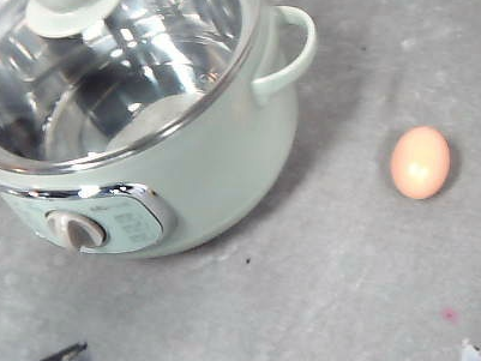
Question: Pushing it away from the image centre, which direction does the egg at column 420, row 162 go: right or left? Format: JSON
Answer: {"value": "right"}

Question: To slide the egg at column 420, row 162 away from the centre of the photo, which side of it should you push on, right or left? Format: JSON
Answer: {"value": "left"}

